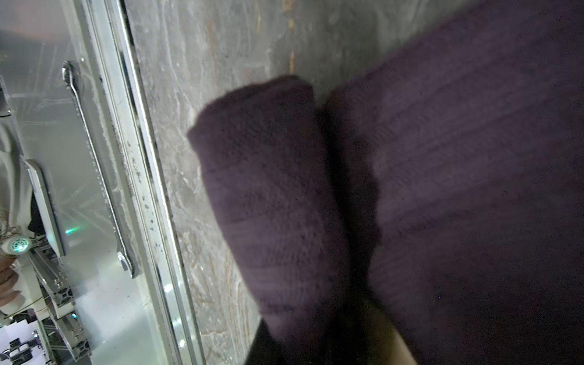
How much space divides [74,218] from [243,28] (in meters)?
0.401

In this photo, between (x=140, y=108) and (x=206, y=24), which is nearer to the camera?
(x=206, y=24)

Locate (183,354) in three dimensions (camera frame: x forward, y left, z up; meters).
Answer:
(0.228, 0.093, -0.139)

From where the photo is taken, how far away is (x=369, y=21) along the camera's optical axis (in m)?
0.067

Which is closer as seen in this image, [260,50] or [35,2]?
[260,50]

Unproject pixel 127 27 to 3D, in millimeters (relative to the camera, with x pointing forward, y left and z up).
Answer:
(150, 101, 90)

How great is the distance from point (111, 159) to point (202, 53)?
143 millimetres

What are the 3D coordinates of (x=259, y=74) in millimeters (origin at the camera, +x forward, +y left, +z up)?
(97, 13, 40)

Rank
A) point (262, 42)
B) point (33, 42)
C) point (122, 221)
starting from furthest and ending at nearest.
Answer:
point (33, 42)
point (122, 221)
point (262, 42)

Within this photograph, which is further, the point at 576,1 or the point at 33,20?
the point at 33,20

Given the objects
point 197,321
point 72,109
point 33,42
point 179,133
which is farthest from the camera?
point 33,42

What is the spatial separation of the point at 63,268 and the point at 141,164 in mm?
540

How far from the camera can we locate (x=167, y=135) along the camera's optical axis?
0.154 m

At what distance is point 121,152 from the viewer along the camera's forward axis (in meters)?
0.201

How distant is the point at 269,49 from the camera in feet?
0.298

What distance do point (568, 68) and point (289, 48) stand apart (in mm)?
72

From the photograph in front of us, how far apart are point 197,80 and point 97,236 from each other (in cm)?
27.5

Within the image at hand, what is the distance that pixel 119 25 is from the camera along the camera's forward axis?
154mm

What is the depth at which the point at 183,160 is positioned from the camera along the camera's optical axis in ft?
0.492

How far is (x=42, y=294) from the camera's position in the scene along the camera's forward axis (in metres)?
0.602

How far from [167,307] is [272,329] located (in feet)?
0.660

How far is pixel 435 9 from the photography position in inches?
2.26

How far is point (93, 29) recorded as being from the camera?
0.176 m
